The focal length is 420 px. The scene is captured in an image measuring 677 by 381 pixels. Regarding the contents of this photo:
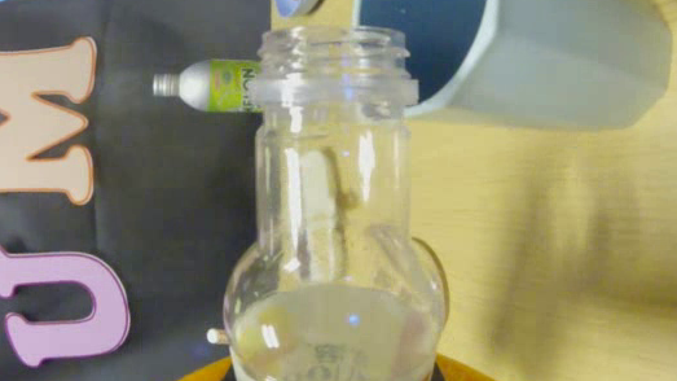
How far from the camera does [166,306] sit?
76.2 cm

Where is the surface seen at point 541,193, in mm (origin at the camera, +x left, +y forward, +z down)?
(-104, 201, 2)

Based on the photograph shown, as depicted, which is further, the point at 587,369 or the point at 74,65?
the point at 74,65

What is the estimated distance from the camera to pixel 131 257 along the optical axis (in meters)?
0.739

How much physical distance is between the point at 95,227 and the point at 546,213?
771 mm

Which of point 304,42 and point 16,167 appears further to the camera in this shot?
point 16,167

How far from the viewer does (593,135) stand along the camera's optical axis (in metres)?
0.171

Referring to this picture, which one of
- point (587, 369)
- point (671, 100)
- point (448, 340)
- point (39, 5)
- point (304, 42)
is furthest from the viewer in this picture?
point (39, 5)

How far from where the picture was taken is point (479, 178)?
24.6 centimetres

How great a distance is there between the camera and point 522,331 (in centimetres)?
20.6

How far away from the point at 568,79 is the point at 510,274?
136 mm

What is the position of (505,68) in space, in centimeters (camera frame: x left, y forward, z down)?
(-4.9, 11.4, -4.2)

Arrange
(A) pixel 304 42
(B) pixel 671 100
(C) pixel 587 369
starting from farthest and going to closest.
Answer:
(C) pixel 587 369 → (B) pixel 671 100 → (A) pixel 304 42

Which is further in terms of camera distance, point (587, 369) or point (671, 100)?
point (587, 369)

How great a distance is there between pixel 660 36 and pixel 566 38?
0.209ft

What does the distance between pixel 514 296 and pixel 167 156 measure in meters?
0.701

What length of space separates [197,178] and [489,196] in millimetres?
649

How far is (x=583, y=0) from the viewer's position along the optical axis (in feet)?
0.353

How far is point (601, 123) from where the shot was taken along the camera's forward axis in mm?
151

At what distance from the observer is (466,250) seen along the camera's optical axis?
254 millimetres

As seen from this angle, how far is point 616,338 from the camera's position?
0.500 feet

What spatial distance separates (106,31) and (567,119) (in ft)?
2.770

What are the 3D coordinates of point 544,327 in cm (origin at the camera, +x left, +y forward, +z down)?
(-10.7, 19.2, 8.1)
